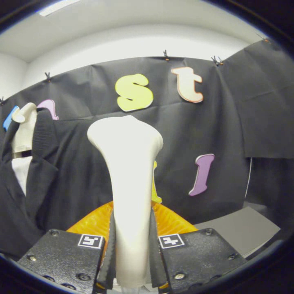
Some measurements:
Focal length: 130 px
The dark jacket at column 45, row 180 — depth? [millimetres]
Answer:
210 mm
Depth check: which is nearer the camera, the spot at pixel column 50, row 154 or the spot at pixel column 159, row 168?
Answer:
The spot at pixel column 50, row 154
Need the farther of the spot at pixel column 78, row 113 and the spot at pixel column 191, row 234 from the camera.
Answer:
The spot at pixel column 78, row 113
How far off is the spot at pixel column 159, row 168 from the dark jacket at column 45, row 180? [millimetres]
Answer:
552 mm
